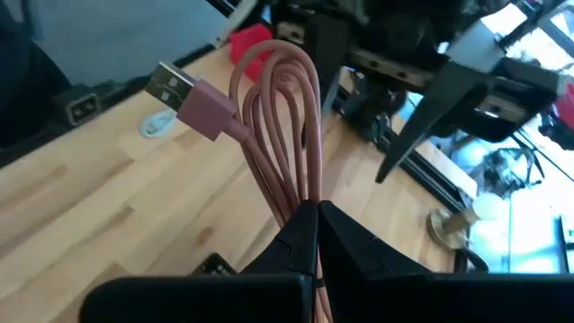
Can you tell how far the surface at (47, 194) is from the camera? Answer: 0.379 m
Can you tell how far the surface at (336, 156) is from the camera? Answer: 0.661 m
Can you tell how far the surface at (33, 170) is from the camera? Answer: 0.385 m
